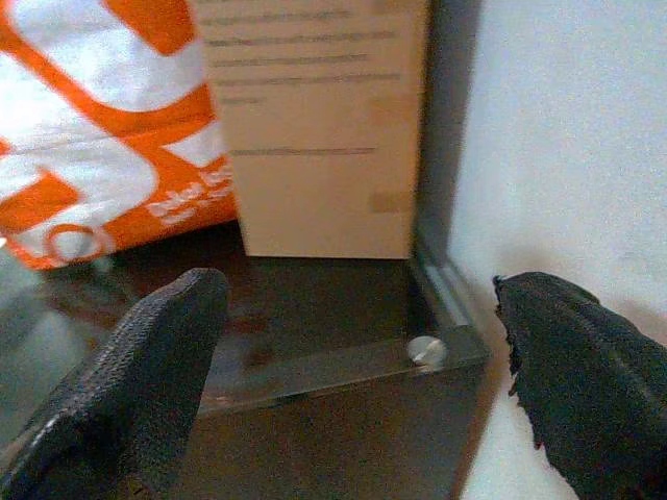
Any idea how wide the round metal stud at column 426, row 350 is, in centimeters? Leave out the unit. 3.2
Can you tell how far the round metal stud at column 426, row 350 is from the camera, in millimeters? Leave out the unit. 354
